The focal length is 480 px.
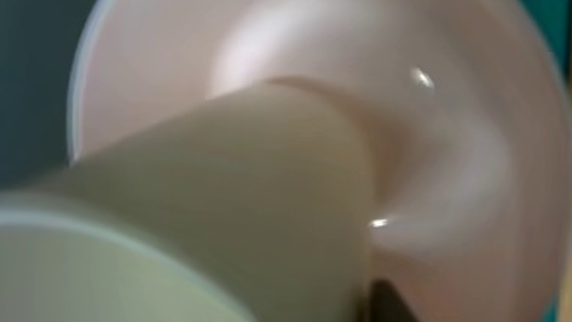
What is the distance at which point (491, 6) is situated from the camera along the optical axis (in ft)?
0.357

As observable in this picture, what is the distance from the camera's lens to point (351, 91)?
5.17 inches

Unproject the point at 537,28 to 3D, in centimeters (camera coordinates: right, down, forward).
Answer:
(6.3, -3.3, 11.2)

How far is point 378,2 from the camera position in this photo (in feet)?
0.389

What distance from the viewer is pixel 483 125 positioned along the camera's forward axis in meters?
0.119

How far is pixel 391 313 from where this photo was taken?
7.6cm

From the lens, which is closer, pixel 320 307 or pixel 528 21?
pixel 320 307

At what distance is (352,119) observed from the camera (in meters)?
0.133

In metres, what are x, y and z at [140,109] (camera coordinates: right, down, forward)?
(-0.039, -0.014, 0.134)

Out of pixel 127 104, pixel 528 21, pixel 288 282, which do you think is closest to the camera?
pixel 288 282

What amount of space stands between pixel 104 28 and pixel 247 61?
0.037 m

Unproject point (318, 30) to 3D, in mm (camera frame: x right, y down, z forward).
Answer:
(9, -35, 128)

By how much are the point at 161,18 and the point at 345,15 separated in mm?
47

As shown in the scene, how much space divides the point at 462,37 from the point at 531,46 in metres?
0.016

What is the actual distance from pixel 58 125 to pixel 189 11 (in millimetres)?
85

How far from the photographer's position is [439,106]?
123 millimetres

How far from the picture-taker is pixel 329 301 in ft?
0.266

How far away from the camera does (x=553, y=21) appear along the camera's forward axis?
4.57 inches

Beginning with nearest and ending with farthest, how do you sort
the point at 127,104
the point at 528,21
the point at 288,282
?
the point at 288,282, the point at 528,21, the point at 127,104

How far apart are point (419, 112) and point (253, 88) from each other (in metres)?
0.046

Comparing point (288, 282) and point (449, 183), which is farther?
point (449, 183)

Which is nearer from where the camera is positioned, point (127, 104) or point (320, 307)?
point (320, 307)

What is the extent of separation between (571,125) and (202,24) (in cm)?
9.9
